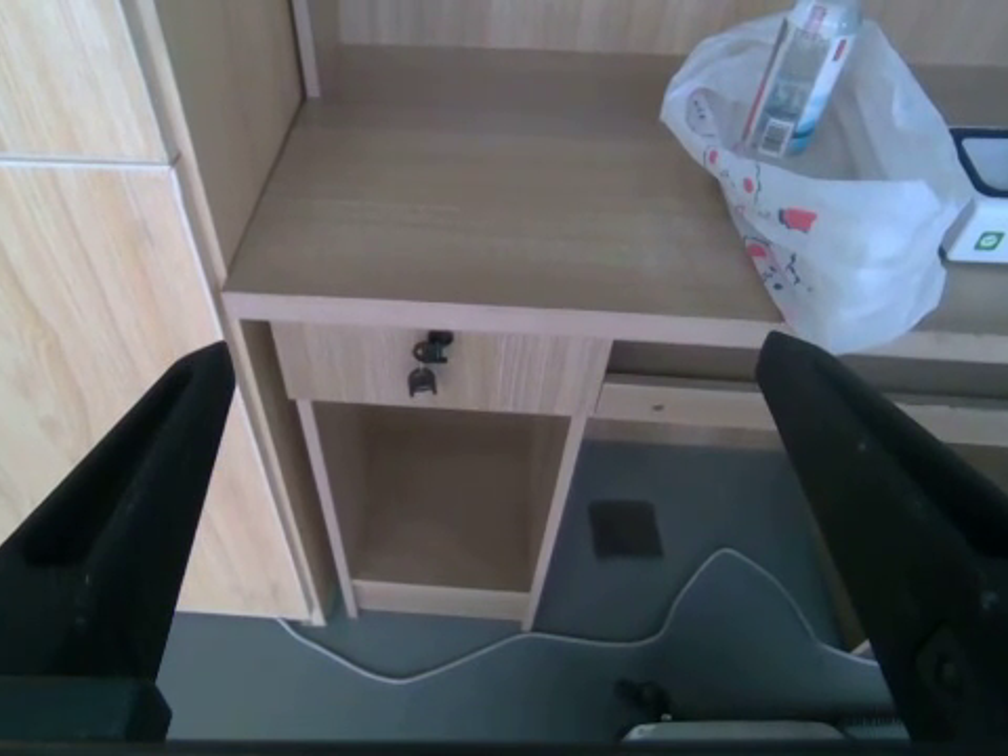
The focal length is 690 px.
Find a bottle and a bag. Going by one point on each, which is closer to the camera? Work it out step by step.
Bottle: pixel (813, 49), depth ~ 52.0 cm
Bag: pixel (845, 213), depth ~ 42.9 cm
Depths: 42.9 < 52.0
Closer to the camera: bag
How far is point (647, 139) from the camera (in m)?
0.659
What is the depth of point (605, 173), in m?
0.623
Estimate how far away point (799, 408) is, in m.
0.116
